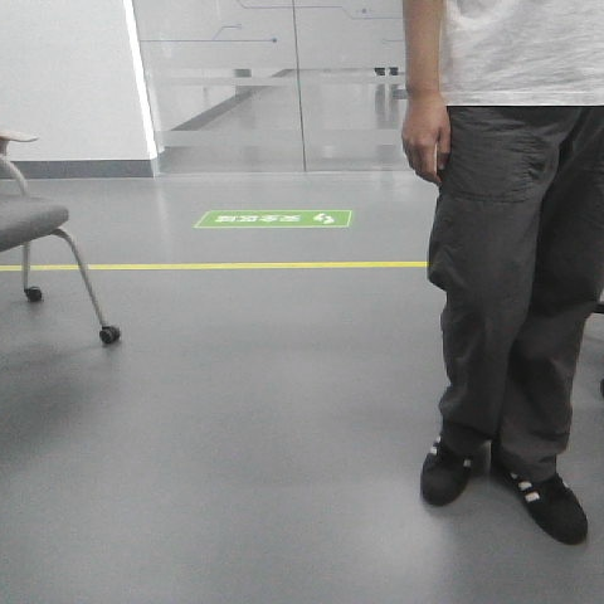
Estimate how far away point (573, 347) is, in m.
1.233
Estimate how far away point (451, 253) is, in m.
1.068
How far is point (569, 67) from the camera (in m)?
0.941
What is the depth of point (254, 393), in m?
1.679
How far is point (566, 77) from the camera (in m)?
0.946
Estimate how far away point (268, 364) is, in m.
1.848
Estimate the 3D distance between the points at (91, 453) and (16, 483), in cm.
16.1
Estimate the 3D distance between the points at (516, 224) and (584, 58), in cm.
26.9
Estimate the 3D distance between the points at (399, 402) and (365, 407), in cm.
9.4
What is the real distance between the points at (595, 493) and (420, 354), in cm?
70.7
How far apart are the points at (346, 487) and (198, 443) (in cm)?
41.3
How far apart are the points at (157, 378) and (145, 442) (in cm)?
32.8
